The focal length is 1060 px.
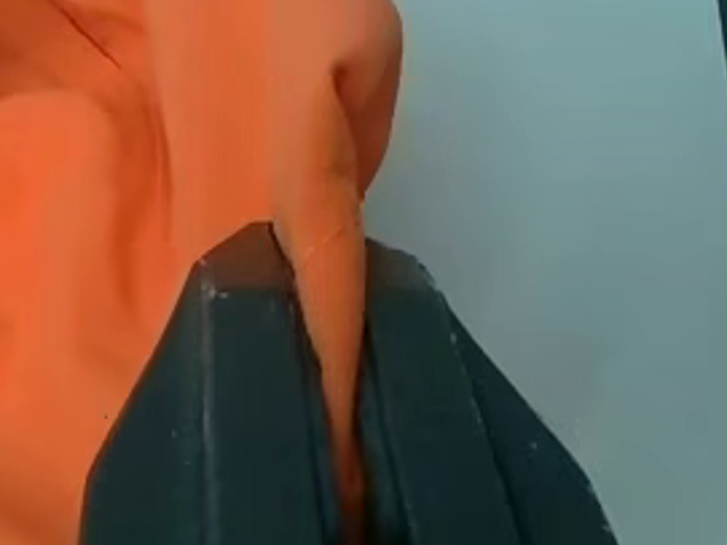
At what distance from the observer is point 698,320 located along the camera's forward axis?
0.725 feet

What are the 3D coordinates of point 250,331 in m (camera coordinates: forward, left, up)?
(0.072, 0.008, -0.004)

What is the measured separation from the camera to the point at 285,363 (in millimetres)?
70

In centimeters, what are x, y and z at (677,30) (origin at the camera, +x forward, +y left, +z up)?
(24.3, -6.8, 5.4)

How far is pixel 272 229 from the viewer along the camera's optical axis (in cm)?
8.3

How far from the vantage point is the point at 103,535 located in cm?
6.2

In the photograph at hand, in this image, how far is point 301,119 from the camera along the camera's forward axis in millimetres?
84

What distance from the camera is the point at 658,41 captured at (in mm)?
244

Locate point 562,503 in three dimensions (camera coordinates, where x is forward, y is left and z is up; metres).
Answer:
(0.069, -0.012, -0.014)

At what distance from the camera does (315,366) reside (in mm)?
72

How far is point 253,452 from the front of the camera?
0.065 meters

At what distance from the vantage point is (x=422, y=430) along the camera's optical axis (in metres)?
0.069
